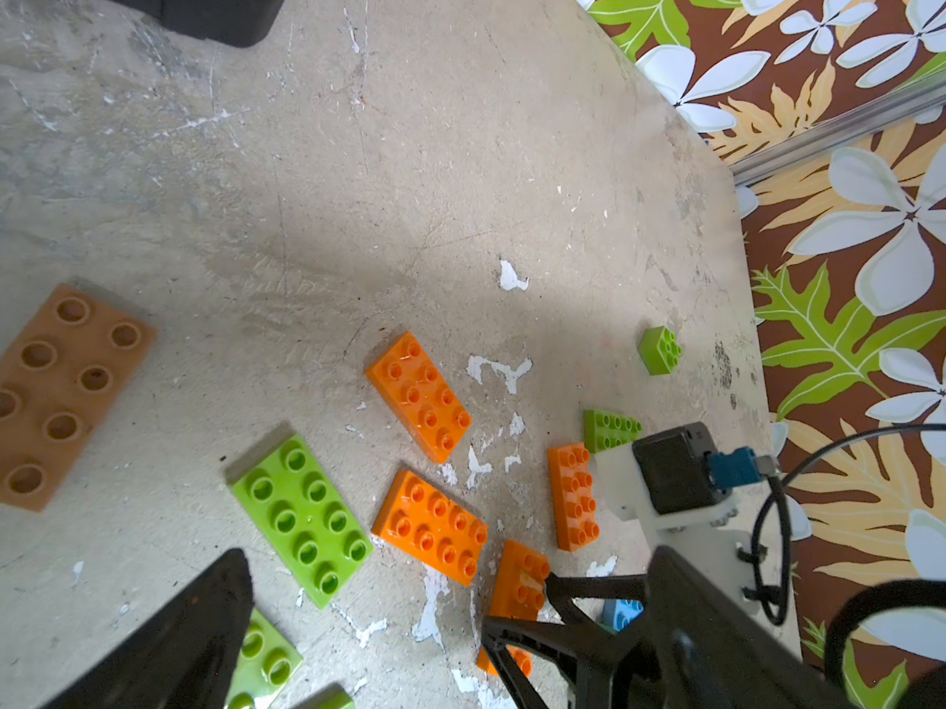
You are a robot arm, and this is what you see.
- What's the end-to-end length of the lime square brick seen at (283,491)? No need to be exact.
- 6 centimeters
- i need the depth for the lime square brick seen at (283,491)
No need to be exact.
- 17 centimeters
